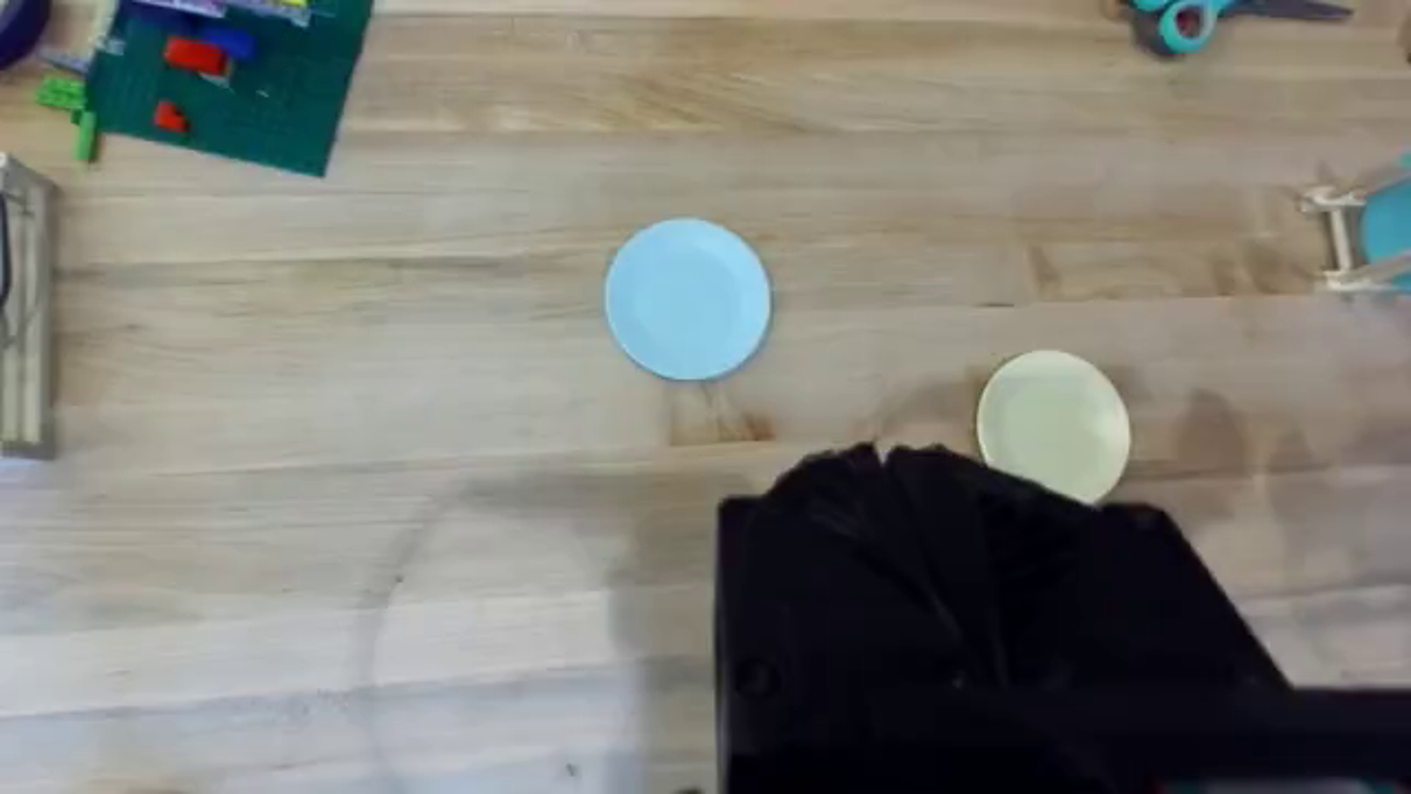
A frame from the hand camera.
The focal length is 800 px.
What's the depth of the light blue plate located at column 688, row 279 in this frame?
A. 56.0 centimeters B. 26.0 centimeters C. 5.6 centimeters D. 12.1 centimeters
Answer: A
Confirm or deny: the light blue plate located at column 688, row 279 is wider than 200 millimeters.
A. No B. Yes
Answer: A
